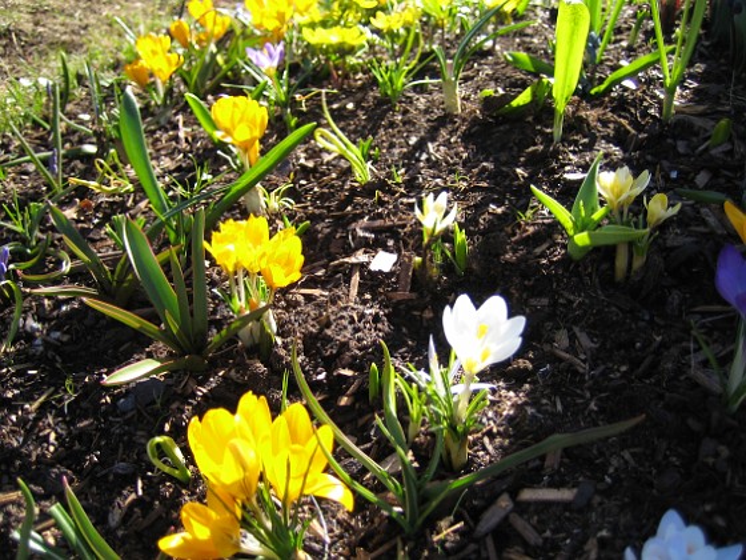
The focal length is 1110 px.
Q: What is the direct line distance between the yellow crocus flower at column 301, row 460 and the wood chip at column 548, row 495?
a: 16.1 centimetres b: 34.3 centimetres
A: a
Q: What is the direct line distance between the white crocus flower at column 480, row 339 and the narrow green leaf at column 525, row 456?
a: 12.6 centimetres b: 4.5 centimetres c: 7.5 centimetres d: 21.2 centimetres
A: c
Q: Give me the width of the white crocus flower at column 480, row 339, please.
a: 1.5 centimetres b: 4.5 centimetres c: 2.6 centimetres d: 7.7 centimetres
A: b
Q: Planning a pinch grasp on the wood chip at column 548, row 495: how wide is it?
A: 0.8 centimetres
Q: Depth reading at the narrow green leaf at column 525, row 456?
a: 211.9 centimetres b: 62.0 centimetres c: 114.6 centimetres d: 391.8 centimetres
A: b
